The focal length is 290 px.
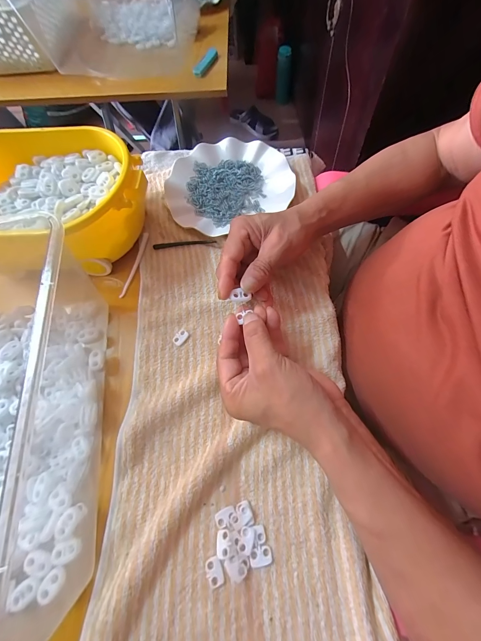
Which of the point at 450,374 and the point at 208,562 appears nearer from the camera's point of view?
the point at 450,374

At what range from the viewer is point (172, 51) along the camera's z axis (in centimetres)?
58.3

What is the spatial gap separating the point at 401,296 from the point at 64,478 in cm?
35.3

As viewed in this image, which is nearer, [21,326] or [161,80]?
[21,326]

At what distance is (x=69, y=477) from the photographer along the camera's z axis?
0.293m

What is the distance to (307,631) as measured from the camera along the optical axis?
0.858ft

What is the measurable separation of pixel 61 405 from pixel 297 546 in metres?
0.250

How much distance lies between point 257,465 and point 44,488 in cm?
19.1

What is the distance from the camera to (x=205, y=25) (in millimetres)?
619

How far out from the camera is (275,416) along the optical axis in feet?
0.785

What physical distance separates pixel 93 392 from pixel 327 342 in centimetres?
25.0

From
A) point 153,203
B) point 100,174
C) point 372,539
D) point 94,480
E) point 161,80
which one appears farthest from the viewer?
point 161,80

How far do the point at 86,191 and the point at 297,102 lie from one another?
4.130 feet

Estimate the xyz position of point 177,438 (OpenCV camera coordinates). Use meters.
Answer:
(-0.061, 0.110, 0.310)

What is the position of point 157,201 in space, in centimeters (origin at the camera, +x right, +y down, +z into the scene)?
(-12.3, -18.1, 40.6)

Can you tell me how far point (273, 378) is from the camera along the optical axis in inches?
9.14

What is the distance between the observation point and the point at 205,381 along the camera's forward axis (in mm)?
315

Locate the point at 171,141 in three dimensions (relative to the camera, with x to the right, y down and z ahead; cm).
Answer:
(-26.1, -68.0, 98.8)

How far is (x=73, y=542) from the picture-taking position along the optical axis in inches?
10.83

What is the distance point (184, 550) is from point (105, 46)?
93.0 centimetres

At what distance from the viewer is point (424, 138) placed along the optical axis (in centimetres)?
32.7

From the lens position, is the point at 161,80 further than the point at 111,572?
Yes

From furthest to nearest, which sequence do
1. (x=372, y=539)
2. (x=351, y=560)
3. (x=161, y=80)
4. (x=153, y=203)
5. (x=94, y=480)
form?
(x=161, y=80), (x=153, y=203), (x=94, y=480), (x=351, y=560), (x=372, y=539)
